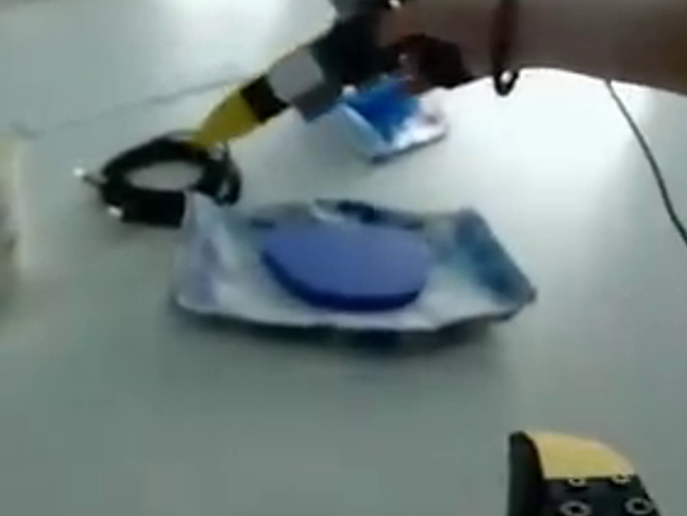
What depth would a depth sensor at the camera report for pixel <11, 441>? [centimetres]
19

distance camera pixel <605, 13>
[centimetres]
25

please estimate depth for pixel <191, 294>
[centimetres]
27

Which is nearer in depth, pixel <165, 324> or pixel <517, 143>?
pixel <165, 324>

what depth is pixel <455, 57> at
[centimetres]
29

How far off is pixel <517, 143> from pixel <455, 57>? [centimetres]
27

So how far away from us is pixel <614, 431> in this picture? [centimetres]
26

